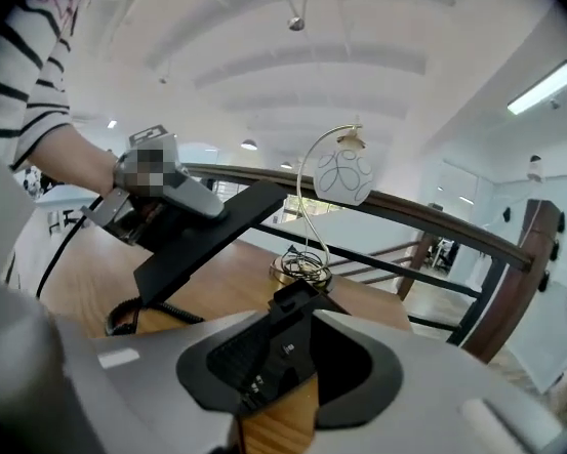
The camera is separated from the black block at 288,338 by 14.2 cm.
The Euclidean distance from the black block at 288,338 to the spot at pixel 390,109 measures 474.1 cm.
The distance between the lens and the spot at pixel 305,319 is 16.0 cm.
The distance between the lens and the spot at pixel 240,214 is 16.8 cm.
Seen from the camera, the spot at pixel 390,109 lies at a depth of 278.2 cm.
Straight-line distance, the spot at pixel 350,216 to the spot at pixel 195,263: 212.9 cm.
